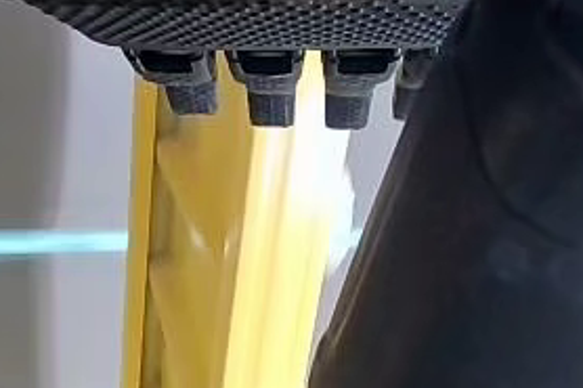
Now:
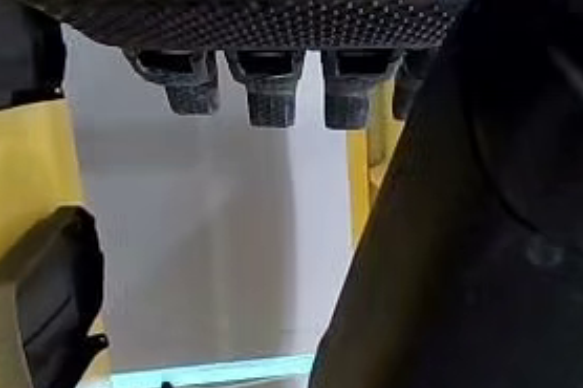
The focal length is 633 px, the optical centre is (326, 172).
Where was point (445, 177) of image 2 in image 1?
on the gripper
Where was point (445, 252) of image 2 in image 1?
on the gripper
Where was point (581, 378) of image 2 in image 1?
on the gripper
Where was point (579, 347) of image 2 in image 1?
on the gripper
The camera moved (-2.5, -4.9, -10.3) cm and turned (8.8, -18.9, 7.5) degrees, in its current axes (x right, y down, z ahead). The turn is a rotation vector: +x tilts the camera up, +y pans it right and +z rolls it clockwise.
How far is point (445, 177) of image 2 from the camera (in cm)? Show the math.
Match in image 1: it moves with the camera, so can't triangulate
Depth by eye ≈ 6.3 cm
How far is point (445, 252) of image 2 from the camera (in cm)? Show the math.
Match in image 1: it moves with the camera, so can't triangulate
Depth by eye ≈ 6.4 cm
